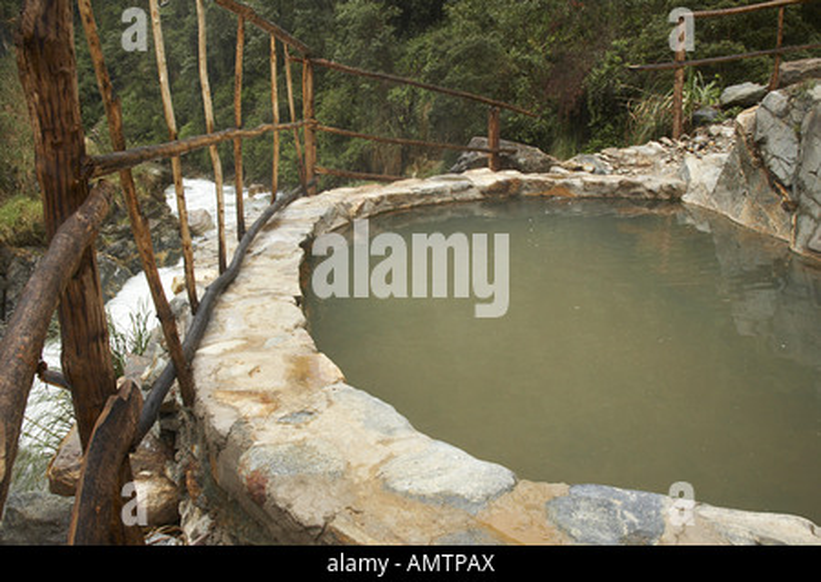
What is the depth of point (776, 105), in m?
3.81
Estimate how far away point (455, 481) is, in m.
1.36
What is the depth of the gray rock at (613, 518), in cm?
124.2
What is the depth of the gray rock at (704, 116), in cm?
609.4
